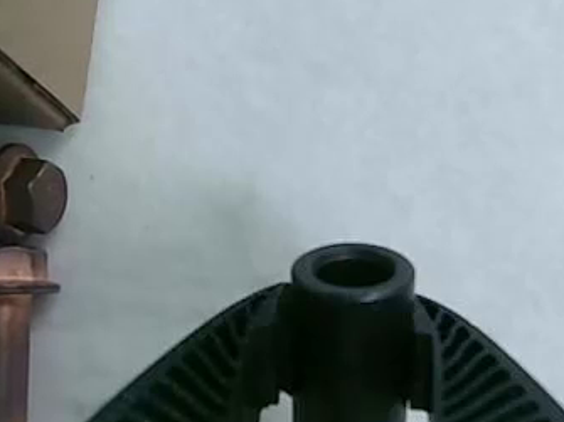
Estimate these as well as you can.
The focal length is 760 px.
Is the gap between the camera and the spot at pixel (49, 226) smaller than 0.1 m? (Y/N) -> N
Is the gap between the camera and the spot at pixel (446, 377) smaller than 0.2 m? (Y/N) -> Y
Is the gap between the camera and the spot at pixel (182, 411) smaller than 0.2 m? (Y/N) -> Y
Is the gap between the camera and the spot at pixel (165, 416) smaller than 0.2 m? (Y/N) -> Y
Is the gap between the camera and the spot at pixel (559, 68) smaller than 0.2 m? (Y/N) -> Y
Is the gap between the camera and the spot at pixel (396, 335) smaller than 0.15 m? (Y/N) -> Y
